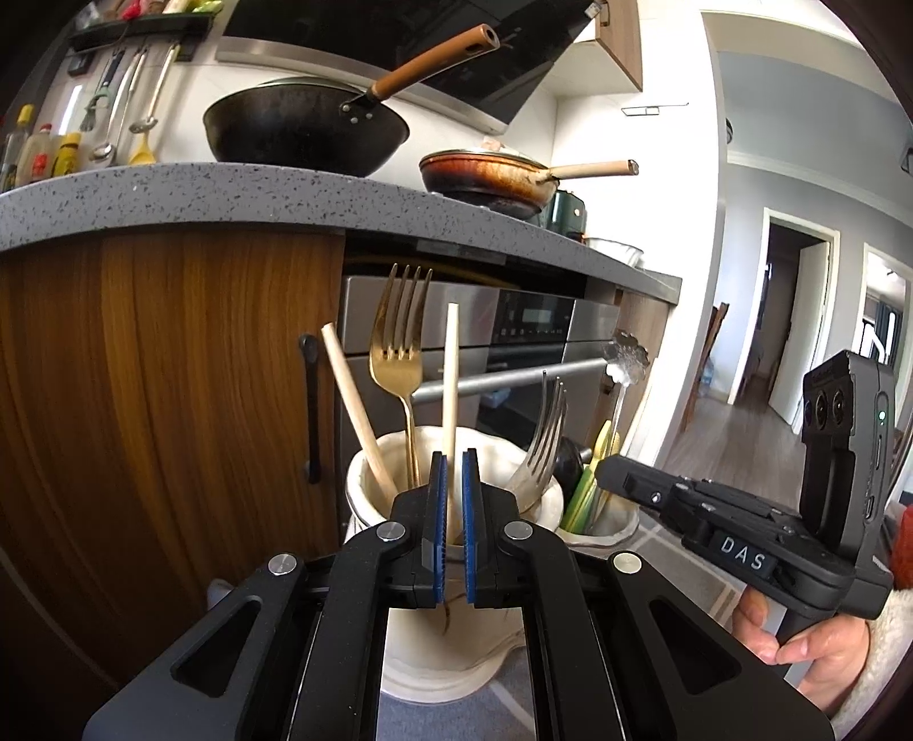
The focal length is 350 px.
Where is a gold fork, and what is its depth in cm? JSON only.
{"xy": [394, 363], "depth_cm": 16.2}
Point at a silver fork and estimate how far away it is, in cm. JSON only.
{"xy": [530, 477], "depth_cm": 14.0}
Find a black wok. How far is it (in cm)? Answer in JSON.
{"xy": [293, 122], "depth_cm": 32.6}
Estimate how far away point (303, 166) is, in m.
0.41
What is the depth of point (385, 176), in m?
0.82
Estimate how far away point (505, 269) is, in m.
0.58
